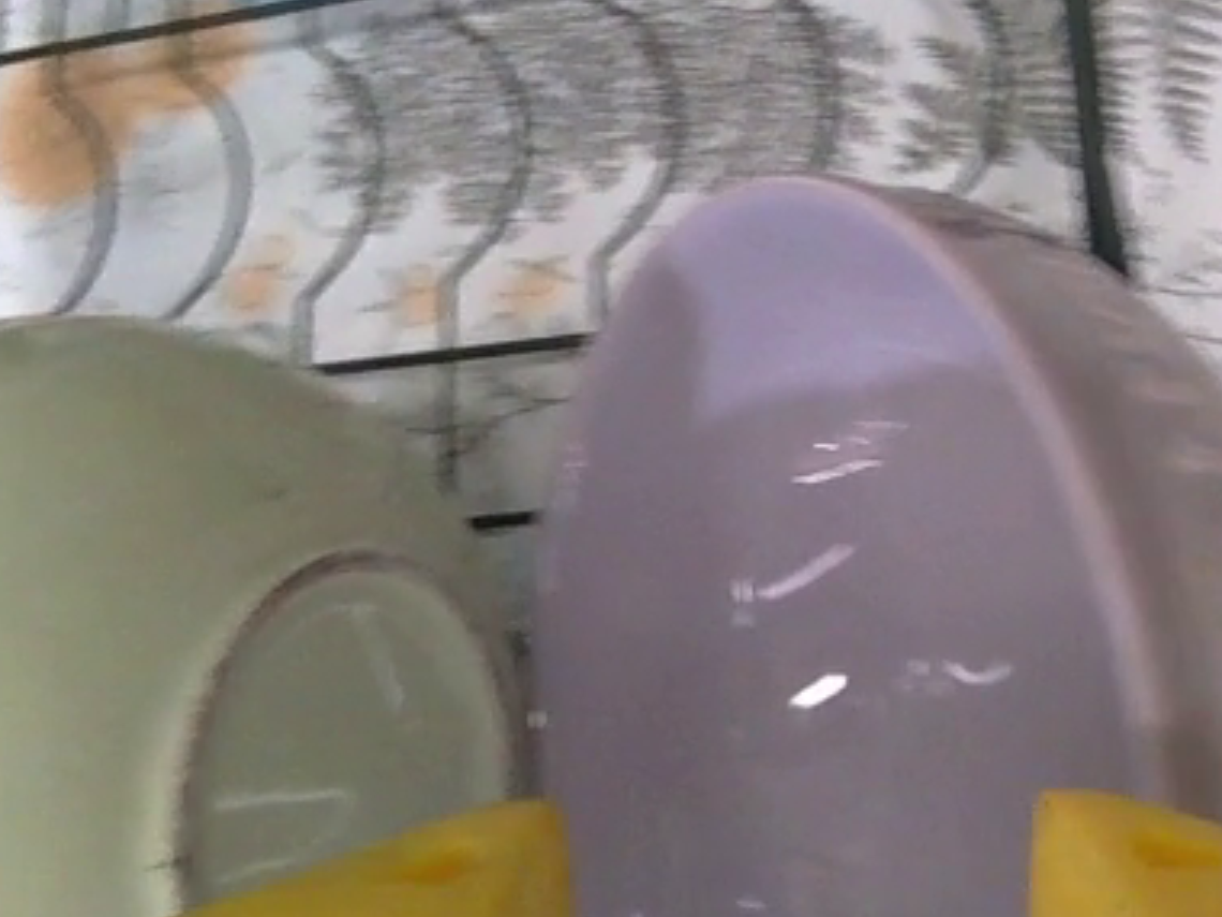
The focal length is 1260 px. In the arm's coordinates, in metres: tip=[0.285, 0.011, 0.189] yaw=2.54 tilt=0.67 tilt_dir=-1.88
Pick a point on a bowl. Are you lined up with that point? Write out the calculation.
Bowl: pixel (127, 625)
Where the gripper would land if it went straight down: (954, 732)
Offset right in the image ~ -0.090 m
Offset up in the image ~ 0.017 m
Image right, in the arm's axes = (cos(yaw), sin(yaw)) = (cos(2.54), sin(2.54)) = (-0.824, 0.566)
Image up, in the arm's axes = (-sin(yaw), cos(yaw)) = (-0.566, -0.824)
Move = offset right * image right + offset up * image up = -0.090 * (-0.824, 0.566) + 0.017 * (-0.566, -0.824) = (0.065, -0.065) m
Target = tip + move = (0.285, 0.011) + (0.065, -0.065) = (0.350, -0.054) m
Length of the move = sqrt(0.065**2 + (-0.065)**2) = 0.092 m
Lined up (within 0.02 m)? 0.092 >= 0.02, so no
